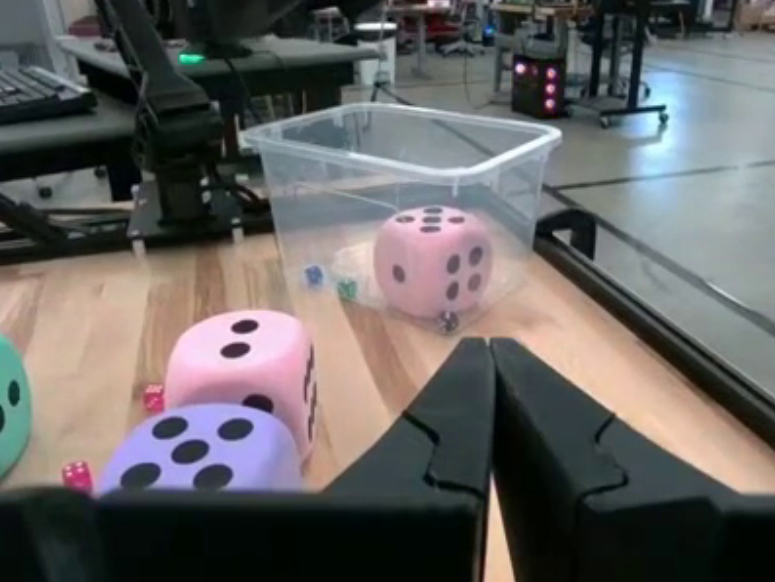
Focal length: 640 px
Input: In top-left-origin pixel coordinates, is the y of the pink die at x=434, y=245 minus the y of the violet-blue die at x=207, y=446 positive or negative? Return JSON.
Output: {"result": "negative"}
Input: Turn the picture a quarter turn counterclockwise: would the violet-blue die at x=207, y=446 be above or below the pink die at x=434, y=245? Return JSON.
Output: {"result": "below"}
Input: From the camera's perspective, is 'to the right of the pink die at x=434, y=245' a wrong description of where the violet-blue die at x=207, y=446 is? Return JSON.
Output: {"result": "yes"}
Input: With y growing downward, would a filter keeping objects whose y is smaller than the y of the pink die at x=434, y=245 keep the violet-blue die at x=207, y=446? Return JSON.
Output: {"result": "no"}
